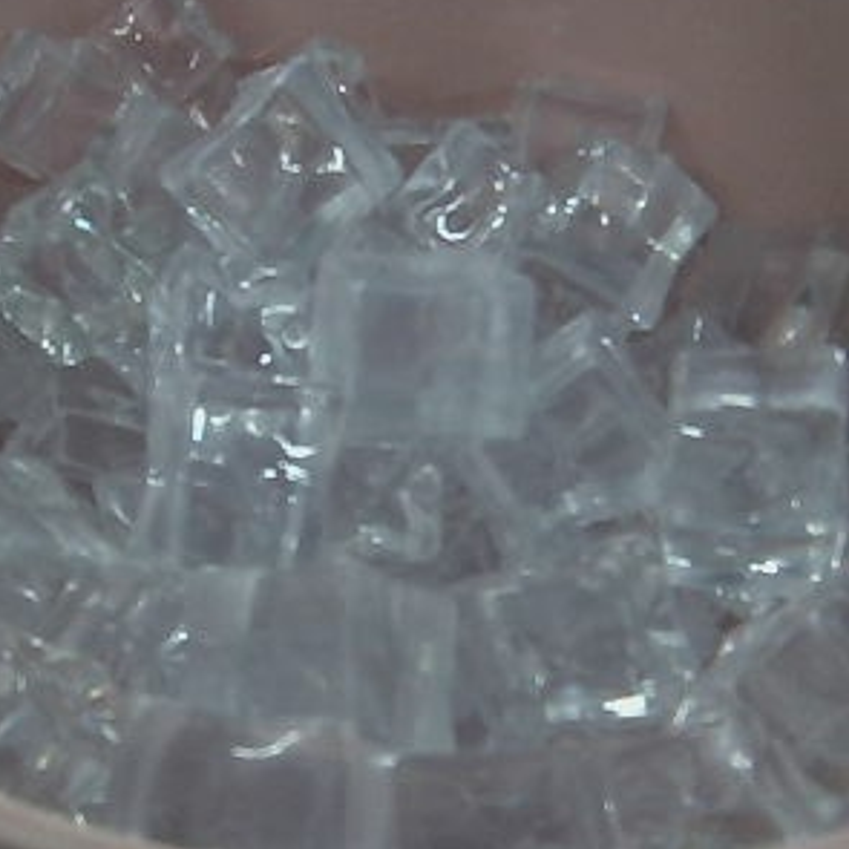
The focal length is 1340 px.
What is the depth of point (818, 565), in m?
0.161
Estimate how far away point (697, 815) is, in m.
0.140
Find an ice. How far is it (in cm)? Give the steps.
Location: (421, 341)
Edge pixels: (312, 346), (530, 346)
Apparent span = 530 - 312 = 218 px
Physical span ≈ 2.8 cm
Distance = focal length * physical span / apparent span = 1340 * 2.8 / 218 = 17.2 cm
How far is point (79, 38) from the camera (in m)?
0.241
